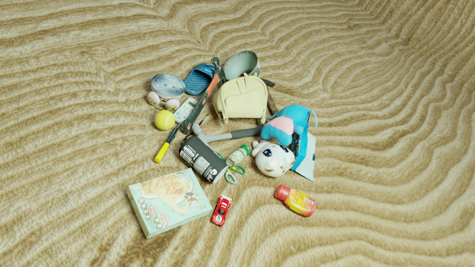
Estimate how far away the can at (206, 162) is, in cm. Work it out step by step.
Opposite edges: (183, 142), (222, 175)
Actual span ≈ 15.9 cm
Span in pixels = √((222 - 183)² + (175 - 142)²) = 51 px
Focal length ≈ 340 px
Depth = focal length · actual span / span in pixels = 340 · 15.9 / 51 = 106.0 cm
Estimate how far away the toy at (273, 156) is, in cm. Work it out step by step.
Opposite edges: (252, 155), (294, 155)
Actual span ≈ 14.5 cm
Span in pixels = 294 - 252 = 42 px
Depth = focal length · actual span / span in pixels = 340 · 14.5 / 42 = 117.4 cm
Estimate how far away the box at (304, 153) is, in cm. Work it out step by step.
Opposite edges: (307, 123), (303, 176)
Actual span ≈ 19.7 cm
Span in pixels = √((307 - 303)² + (176 - 123)²) = 53 px
Depth = focal length · actual span / span in pixels = 340 · 19.7 / 53 = 126.4 cm
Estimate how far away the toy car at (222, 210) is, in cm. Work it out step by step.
Opposite edges: (227, 196), (216, 224)
Actual span ≈ 8.6 cm
Span in pixels = √((227 - 216)² + (224 - 196)²) = 30 px
Depth = focal length · actual span / span in pixels = 340 · 8.6 / 30 = 97.5 cm
